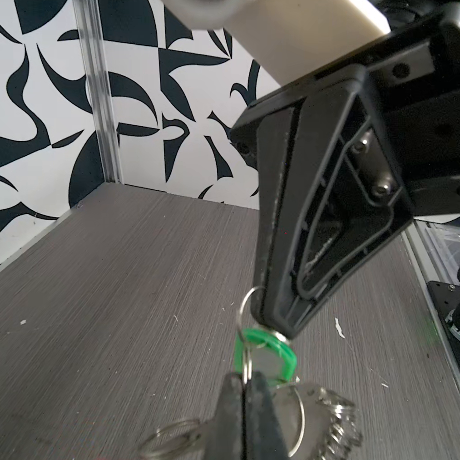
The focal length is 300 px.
**The green key tag at 274,359, relative to the gripper: left side or right side?**
right

**distance camera the green key tag at 274,359
Measure in inches. Digits only.**
4.1

